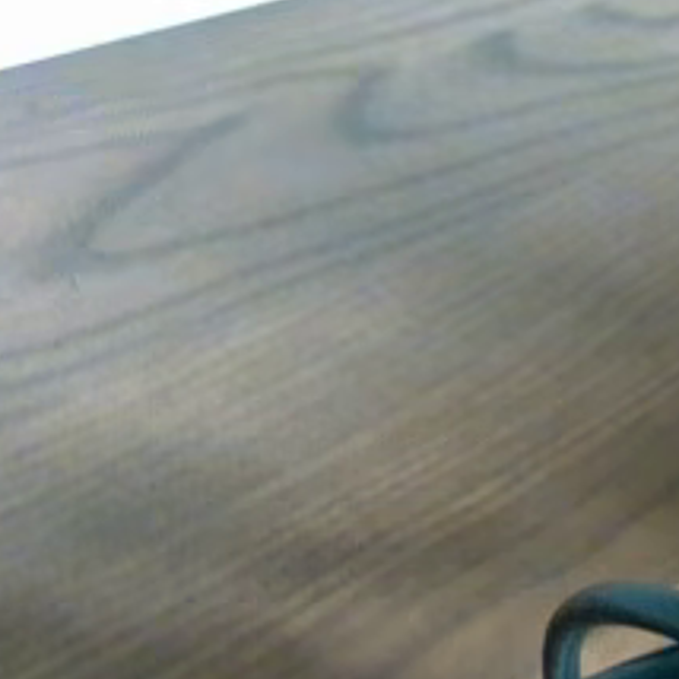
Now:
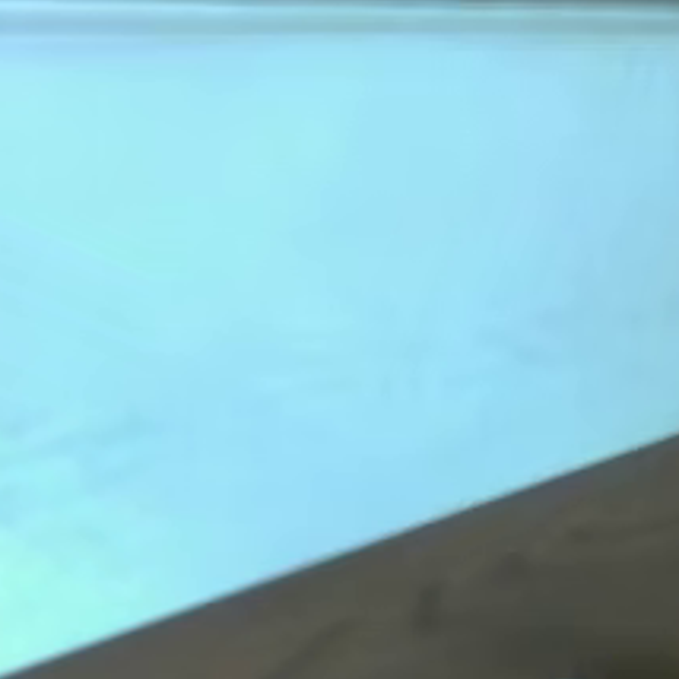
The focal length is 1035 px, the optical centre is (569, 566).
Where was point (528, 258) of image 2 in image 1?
out of view
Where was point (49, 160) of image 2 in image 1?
out of view
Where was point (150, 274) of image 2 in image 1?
out of view
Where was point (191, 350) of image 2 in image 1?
out of view
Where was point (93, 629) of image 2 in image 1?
out of view
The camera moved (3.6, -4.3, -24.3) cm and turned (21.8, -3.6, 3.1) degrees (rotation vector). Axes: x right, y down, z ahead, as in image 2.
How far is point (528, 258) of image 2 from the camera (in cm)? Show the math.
In image 1: out of view, so can't triangulate
Depth by eye ~ 73.9 cm
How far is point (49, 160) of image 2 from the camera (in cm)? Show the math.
In image 1: out of view, so can't triangulate
Depth by eye ~ 48.9 cm
